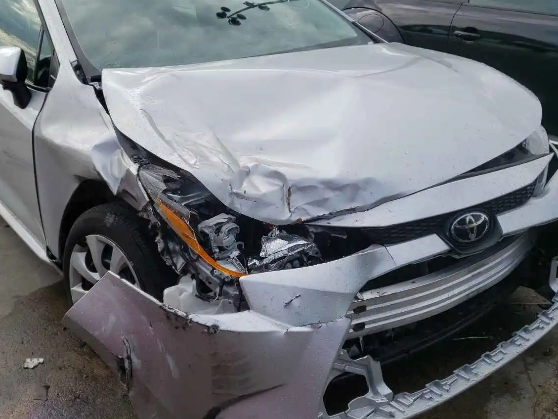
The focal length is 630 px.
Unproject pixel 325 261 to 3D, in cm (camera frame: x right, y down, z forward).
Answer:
(13, 15, 186)

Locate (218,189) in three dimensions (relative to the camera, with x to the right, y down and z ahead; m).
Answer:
(-0.18, -0.06, 1.85)

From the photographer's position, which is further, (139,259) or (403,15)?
(403,15)

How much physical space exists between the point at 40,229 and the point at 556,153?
2207 millimetres

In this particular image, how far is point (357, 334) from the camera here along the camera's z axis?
179 cm

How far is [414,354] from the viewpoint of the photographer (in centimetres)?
203

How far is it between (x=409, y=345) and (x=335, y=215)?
51cm

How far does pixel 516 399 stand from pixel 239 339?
129cm

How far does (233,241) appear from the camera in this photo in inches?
72.2

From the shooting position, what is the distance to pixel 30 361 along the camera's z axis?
8.62 ft

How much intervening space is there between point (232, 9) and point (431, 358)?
190 cm

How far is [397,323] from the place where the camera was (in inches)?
74.2

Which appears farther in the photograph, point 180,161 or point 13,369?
point 13,369

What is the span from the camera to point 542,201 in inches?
86.0

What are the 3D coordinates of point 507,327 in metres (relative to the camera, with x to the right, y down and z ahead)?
(0.85, 0.44, 2.41)

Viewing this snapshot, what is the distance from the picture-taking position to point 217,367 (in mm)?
1702

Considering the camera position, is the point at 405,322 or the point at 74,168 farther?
the point at 74,168

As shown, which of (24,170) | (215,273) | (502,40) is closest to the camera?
(215,273)

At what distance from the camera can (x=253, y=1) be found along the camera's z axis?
3.19 metres

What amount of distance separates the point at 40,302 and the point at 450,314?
6.49 ft

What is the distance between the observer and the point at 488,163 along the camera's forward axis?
2160mm

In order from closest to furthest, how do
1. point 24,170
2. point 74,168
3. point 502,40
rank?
point 74,168, point 24,170, point 502,40

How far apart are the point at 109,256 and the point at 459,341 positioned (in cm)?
128
